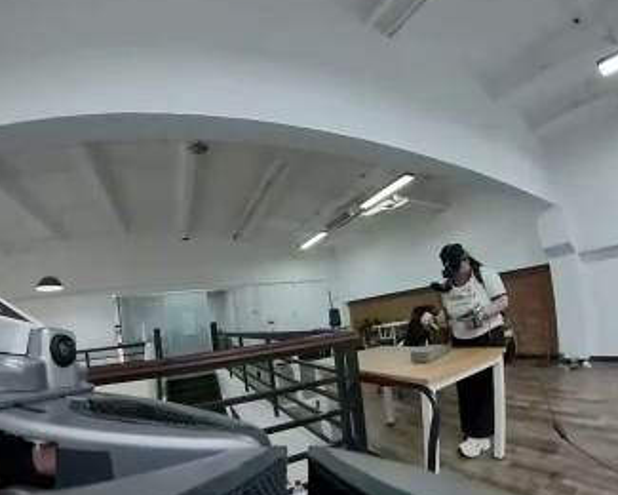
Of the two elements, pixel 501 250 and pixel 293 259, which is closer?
pixel 501 250

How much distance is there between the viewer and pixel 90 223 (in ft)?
17.767

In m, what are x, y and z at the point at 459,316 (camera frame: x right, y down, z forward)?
(1.090, 0.465, 1.906)

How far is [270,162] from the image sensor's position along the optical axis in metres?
4.626

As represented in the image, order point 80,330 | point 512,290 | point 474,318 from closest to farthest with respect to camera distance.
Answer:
point 474,318, point 512,290, point 80,330

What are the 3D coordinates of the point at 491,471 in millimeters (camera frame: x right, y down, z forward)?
(1170, 1314, 1270)

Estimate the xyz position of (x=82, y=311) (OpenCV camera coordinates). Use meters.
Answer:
(-5.356, 1.284, 5.582)

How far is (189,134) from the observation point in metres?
1.521

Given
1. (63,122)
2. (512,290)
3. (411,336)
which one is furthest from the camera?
(512,290)

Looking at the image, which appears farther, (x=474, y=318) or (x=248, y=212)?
(x=248, y=212)

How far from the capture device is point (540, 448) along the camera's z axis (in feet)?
4.414

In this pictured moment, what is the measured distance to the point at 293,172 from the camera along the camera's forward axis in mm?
4765

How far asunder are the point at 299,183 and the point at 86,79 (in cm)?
414.5

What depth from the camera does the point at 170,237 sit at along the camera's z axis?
652.7 centimetres

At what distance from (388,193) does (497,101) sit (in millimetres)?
1960

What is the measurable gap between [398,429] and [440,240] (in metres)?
3.889

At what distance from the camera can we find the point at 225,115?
1.446 m

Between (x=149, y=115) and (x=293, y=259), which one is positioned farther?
(x=293, y=259)

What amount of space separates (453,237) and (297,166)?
2990mm

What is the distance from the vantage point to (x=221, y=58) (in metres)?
1.551

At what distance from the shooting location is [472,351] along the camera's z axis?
1683 mm

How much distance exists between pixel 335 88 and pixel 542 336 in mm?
4275

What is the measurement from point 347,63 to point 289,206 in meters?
4.194
